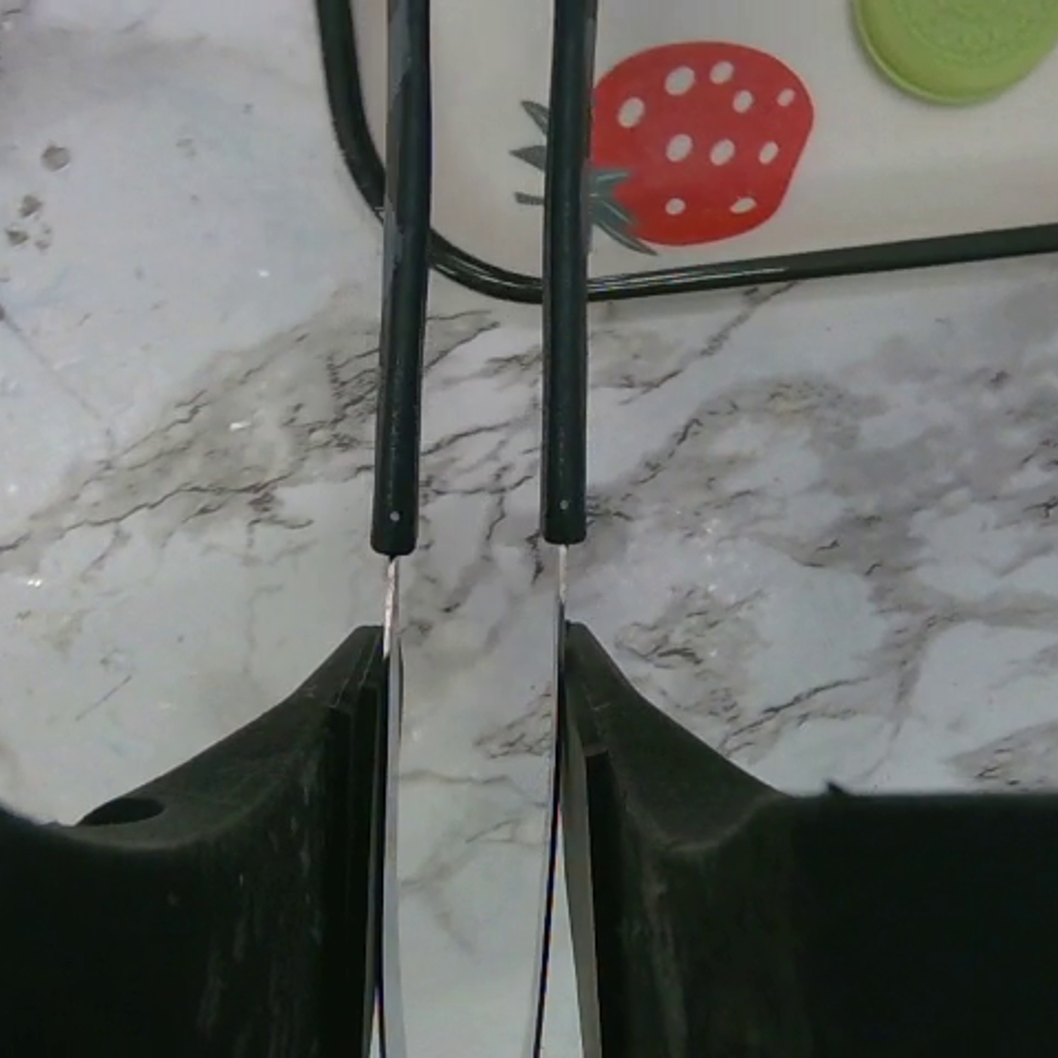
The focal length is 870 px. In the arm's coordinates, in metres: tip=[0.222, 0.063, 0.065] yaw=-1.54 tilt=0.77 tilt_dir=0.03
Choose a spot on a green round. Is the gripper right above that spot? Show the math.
Green round: pixel (944, 49)
Spot straight below the gripper: (490, 597)
Error right in the image ≈ 0.096 m
Error up in the image ≈ 0.115 m
Image right, in the arm's axes = (cos(yaw), sin(yaw)) = (cos(-1.54), sin(-1.54)) = (0.031, -1.000)
Image up, in the arm's axes = (-sin(yaw), cos(yaw)) = (1.000, 0.031)
Move = error right × image right + error up × image up = 0.096 × (0.031, -1.000) + 0.115 × (1.000, 0.031) = (0.118, -0.092) m
Goal = tip + move = (0.222, 0.063) + (0.118, -0.092) = (0.340, -0.029) m
Length of the move = √(0.118² + (-0.092)²) = 0.150 m
Lined up (within 0.02 m)? 0.150 ≥ 0.02, so no
